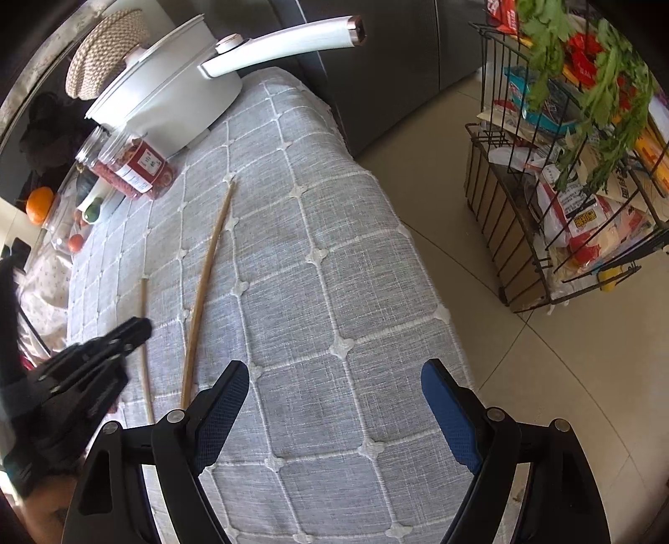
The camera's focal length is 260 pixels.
estimated depth of the single chopstick at (205, 285) ... 22 cm
larger camera distance the spot at (496, 172) or the spot at (265, 455) ... the spot at (496, 172)
larger camera distance the spot at (324, 259) or the spot at (506, 150) ... the spot at (506, 150)
